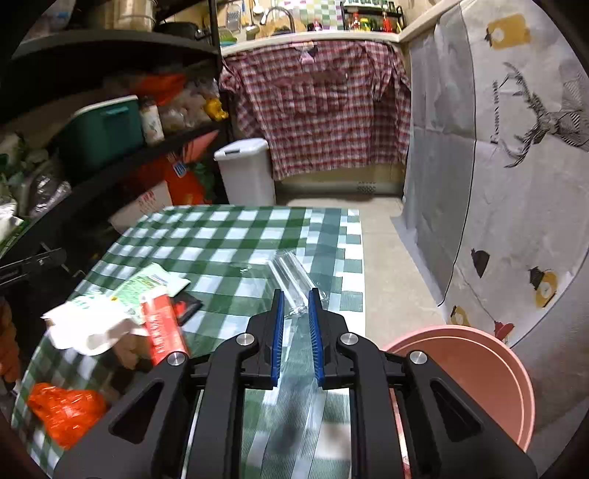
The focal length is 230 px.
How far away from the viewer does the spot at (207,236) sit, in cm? 36.2
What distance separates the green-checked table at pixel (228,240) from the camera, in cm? 34.7
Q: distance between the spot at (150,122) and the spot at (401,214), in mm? 1040
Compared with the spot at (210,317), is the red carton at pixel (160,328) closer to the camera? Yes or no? yes
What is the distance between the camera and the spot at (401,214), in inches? 37.5
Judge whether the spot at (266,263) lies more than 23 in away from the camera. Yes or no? no
